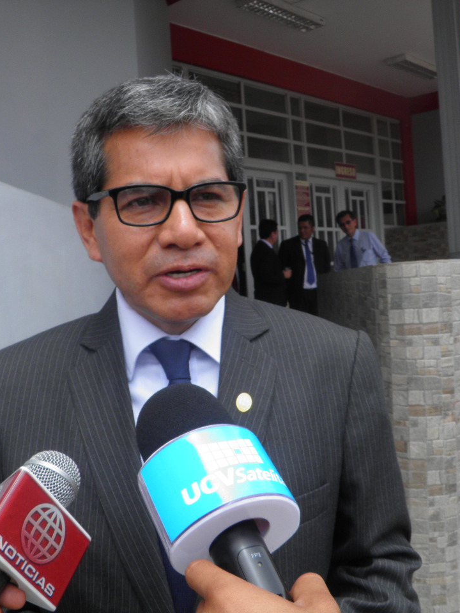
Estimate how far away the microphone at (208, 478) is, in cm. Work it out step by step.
Opposite edges: (188, 383), (270, 592)
True size across the view ≈ 17.4 cm
Size in the image = √((270 - 188)² + (592 - 383)²) = 225 px
Focal length ≈ 660 px
Distance = focal length · true size / size in the image = 660 · 17.4 / 225 = 51.0 cm
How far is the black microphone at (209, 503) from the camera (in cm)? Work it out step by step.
Opposite edges: (191, 384), (271, 592)
True size across the view ≈ 17.3 cm
Size in the image = √((271 - 191)² + (592 - 384)²) = 223 px
Distance = focal length · true size / size in the image = 660 · 17.3 / 223 = 51.2 cm
